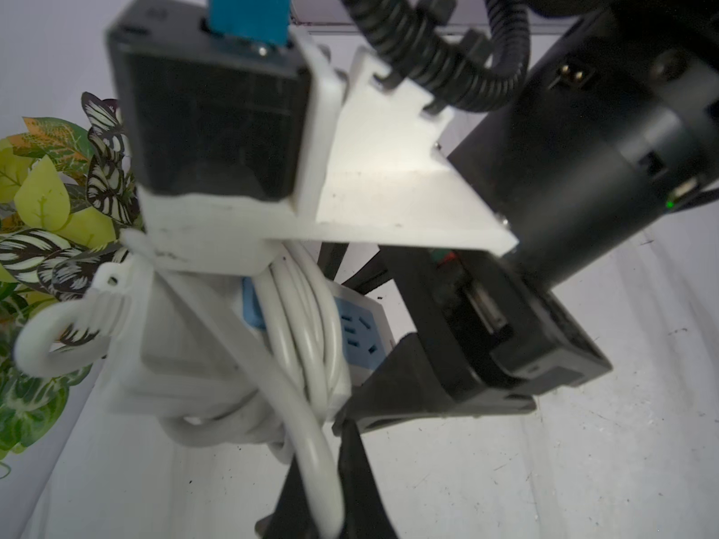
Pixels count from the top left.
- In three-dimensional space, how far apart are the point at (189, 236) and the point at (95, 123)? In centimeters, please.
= 22.2
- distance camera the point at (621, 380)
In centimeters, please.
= 30.6
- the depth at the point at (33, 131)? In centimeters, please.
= 20.9
